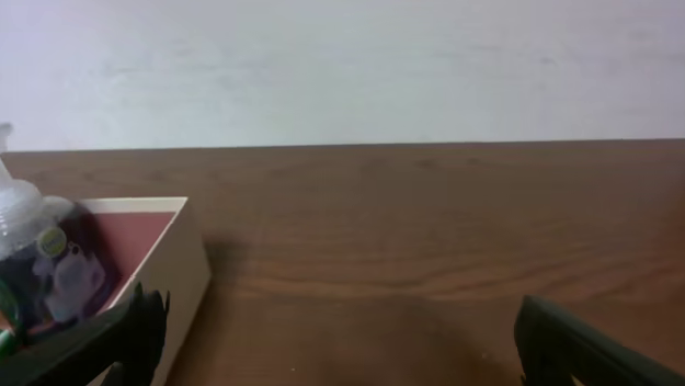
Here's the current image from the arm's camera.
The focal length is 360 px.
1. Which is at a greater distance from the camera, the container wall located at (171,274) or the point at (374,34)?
the point at (374,34)
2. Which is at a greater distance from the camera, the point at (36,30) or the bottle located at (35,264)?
the point at (36,30)
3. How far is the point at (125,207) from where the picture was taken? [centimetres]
31 centimetres
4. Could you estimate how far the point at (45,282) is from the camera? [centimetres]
27 centimetres
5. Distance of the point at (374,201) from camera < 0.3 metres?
no
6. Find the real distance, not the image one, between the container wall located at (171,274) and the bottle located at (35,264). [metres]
0.10 metres
